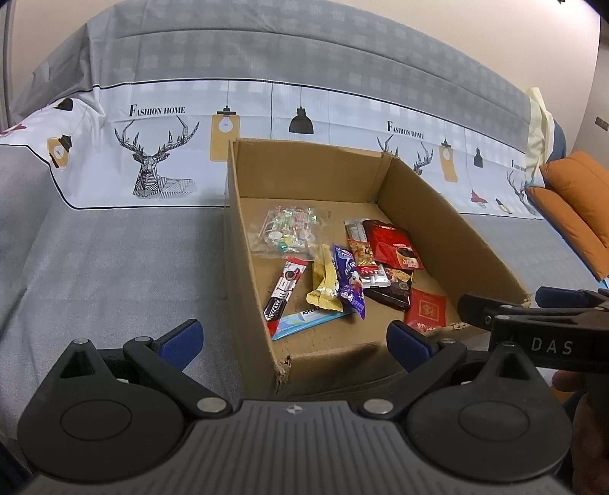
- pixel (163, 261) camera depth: 348 mm
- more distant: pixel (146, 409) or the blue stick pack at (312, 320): the blue stick pack at (312, 320)
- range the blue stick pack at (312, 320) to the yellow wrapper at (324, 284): 40 mm
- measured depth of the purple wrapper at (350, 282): 306 mm
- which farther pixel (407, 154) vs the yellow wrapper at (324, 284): pixel (407, 154)
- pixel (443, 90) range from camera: 650 mm
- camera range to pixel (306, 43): 520 mm
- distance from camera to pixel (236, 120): 541 mm
